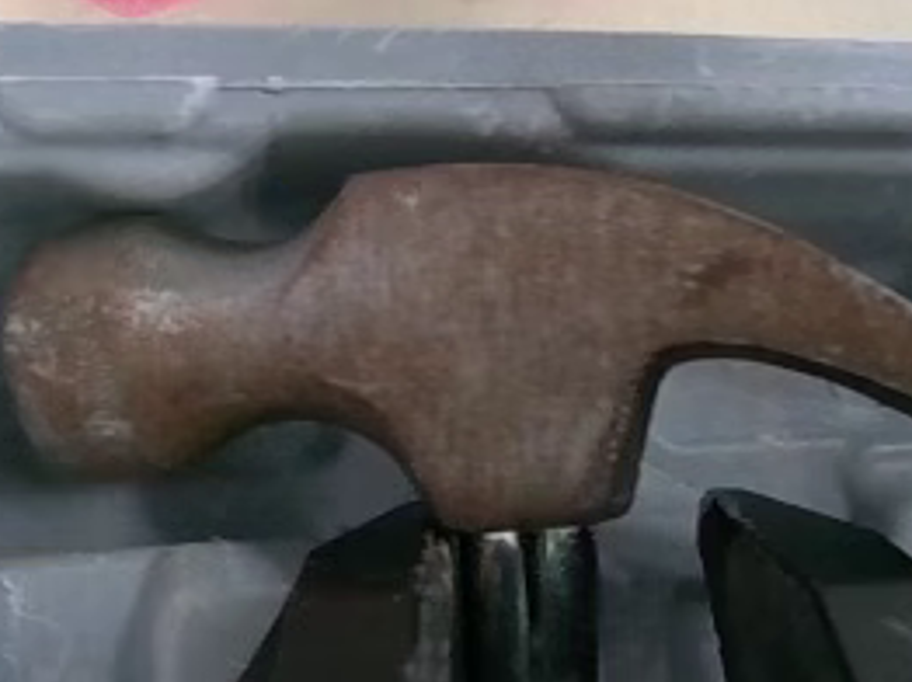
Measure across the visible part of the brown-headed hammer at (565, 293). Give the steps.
Actual span ~ 2.4 cm
Edge pixels: (565, 168), (565, 523)
Span in pixels = 523 - 168 = 355 px
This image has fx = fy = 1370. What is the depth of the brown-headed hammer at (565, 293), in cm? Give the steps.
Depth = focal length * actual span / span in pixels = 1370 * 2.4 / 355 = 9.3 cm
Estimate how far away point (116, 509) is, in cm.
10.0
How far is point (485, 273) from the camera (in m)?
0.09
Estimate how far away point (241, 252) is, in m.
0.10
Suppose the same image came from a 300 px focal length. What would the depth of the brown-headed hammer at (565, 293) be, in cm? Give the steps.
Depth = focal length * actual span / span in pixels = 300 * 2.4 / 355 = 2.0 cm
